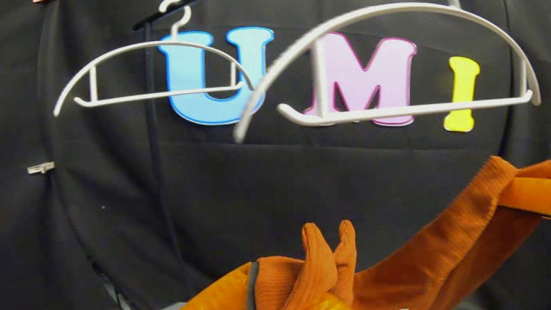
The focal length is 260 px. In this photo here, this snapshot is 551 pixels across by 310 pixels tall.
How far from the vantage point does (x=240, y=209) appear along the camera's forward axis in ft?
2.495

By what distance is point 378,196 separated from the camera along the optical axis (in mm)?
723

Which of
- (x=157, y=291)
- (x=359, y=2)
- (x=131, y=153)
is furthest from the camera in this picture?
(x=157, y=291)

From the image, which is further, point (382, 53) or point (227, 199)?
point (227, 199)

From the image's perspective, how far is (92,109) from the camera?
0.656 m

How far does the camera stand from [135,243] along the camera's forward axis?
0.852 meters

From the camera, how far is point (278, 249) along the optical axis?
2.687 ft

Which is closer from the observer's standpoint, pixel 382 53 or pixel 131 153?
pixel 382 53

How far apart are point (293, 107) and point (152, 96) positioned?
40.1 cm

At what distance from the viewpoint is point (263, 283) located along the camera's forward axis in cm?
10.4

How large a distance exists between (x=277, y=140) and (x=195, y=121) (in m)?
0.236

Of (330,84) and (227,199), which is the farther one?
(227,199)

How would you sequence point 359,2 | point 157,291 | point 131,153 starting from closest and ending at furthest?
point 359,2
point 131,153
point 157,291

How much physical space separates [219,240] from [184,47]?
70.7cm

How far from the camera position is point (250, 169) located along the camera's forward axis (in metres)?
0.712

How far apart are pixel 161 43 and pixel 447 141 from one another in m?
0.818

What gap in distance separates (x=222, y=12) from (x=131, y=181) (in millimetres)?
686

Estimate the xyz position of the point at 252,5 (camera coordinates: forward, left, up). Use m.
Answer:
(0.608, 0.061, 0.491)

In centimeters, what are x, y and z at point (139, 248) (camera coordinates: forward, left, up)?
(86.2, 54.9, -44.0)

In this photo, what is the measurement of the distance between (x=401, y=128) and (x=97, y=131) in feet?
3.127

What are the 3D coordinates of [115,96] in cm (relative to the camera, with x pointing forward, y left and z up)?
(65.6, 50.0, 20.5)

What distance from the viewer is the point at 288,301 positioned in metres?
0.089

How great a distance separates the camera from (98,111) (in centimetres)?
66.2
